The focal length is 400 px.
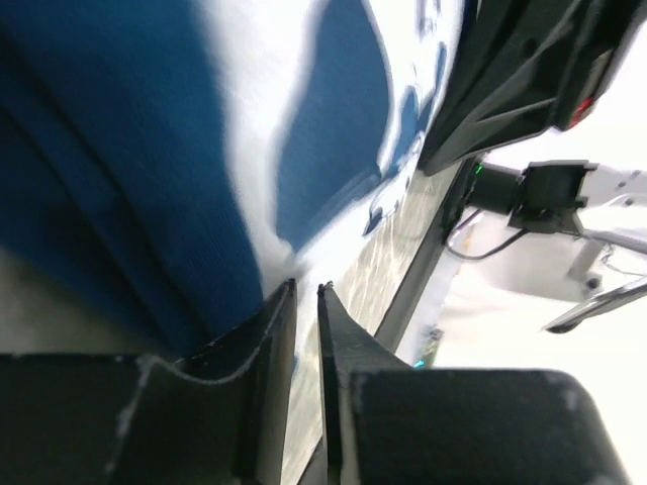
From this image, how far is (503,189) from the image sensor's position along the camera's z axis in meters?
0.502

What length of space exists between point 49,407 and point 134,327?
0.069 meters

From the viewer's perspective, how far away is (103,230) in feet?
0.253

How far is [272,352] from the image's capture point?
0.290 ft

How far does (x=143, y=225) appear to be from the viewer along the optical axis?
0.272 feet

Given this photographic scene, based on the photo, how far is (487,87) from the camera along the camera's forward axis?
197 millimetres

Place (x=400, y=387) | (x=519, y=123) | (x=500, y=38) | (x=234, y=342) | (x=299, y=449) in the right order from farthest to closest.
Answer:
1. (x=299, y=449)
2. (x=519, y=123)
3. (x=500, y=38)
4. (x=234, y=342)
5. (x=400, y=387)

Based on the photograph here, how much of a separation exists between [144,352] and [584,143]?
84.2cm

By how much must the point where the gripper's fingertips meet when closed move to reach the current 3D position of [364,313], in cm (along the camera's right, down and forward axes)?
(3.8, 3.4, 14.9)

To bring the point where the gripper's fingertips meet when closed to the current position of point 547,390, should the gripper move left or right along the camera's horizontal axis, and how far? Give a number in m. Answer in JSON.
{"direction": "right", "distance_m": 0.024}

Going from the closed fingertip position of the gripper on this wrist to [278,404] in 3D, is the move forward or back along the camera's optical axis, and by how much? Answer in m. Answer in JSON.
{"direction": "back", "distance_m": 0.046}

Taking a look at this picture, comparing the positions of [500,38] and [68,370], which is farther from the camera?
[500,38]

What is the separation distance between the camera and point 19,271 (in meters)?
0.068

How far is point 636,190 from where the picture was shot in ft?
1.368

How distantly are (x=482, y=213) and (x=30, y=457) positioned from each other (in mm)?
622

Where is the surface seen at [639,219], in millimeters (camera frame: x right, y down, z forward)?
(346, -28, 427)

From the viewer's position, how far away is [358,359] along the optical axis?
79 millimetres

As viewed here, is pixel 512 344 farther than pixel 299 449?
Yes

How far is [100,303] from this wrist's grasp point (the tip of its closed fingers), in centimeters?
7.7

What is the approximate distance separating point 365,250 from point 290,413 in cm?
10.4

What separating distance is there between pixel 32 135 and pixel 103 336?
47 millimetres

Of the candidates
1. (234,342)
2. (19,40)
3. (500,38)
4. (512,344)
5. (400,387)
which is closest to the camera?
(400,387)

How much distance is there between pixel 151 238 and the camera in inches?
3.36

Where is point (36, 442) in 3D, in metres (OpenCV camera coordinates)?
(-0.022, 0.015, 0.030)

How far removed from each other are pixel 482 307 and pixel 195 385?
0.946 m

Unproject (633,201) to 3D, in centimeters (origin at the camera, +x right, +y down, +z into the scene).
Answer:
(33.3, -4.7, 41.9)
